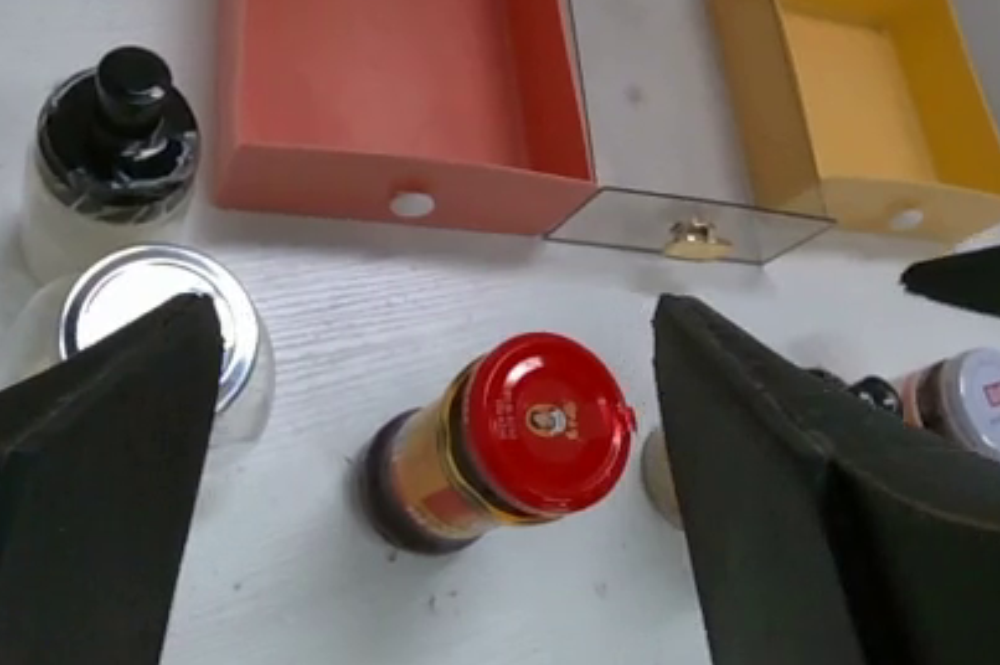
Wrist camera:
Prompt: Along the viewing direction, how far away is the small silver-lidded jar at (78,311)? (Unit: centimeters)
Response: 32.3cm

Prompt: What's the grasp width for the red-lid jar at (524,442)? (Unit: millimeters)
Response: 55mm

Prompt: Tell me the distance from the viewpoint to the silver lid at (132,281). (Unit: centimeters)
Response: 33.6cm

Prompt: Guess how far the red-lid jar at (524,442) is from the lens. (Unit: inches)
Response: 13.1in

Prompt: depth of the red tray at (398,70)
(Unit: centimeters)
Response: 55.0cm

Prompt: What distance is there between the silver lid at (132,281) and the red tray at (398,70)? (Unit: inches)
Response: 9.8in

